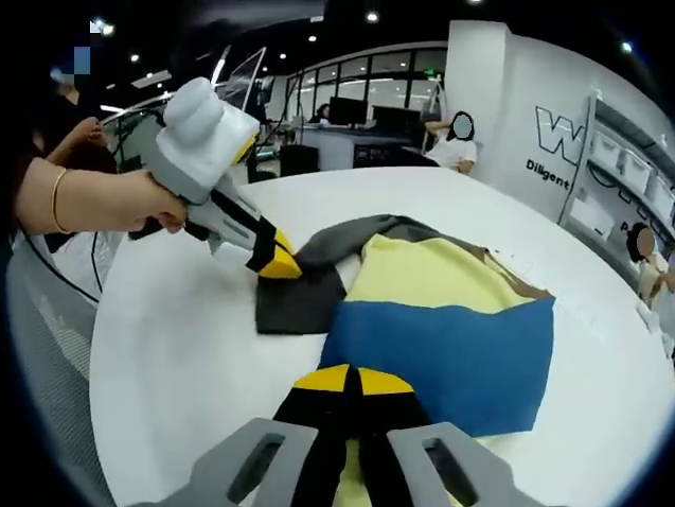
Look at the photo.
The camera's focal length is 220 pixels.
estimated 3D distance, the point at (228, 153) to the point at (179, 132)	4.0 centimeters.
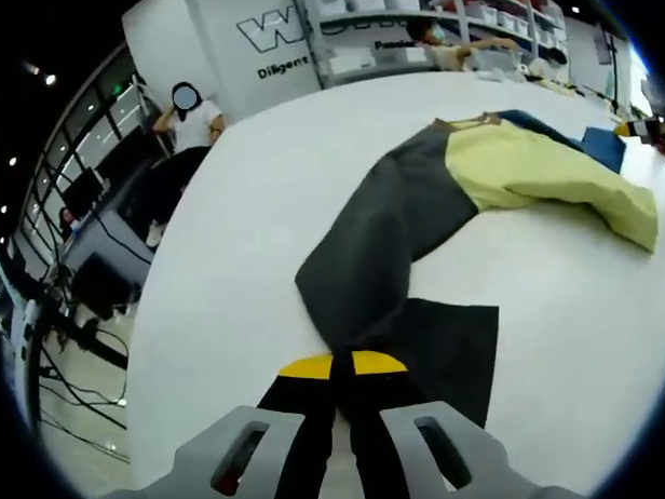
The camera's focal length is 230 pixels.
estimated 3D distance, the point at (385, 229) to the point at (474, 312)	8.5 centimeters.
